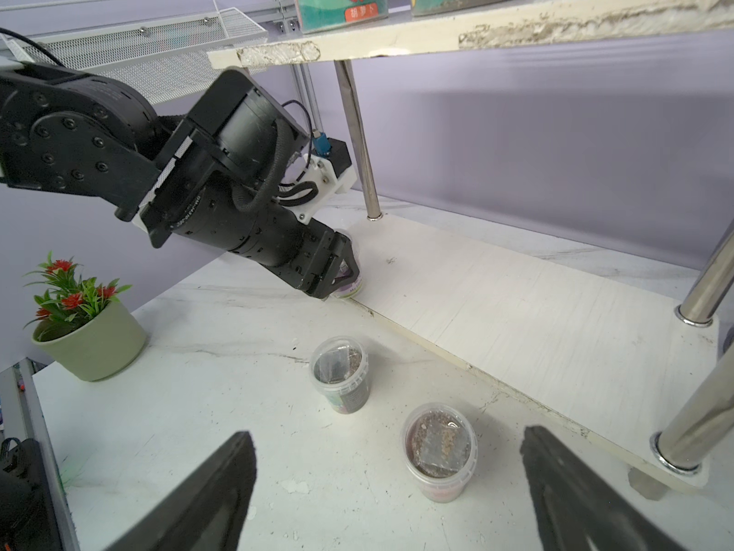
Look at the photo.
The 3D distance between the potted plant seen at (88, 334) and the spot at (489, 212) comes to 71.6 centimetres.
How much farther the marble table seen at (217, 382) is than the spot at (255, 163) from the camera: 23.8 centimetres.
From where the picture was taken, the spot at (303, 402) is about 40.8 centimetres away.
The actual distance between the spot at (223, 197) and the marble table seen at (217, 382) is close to 31.7 centimetres.
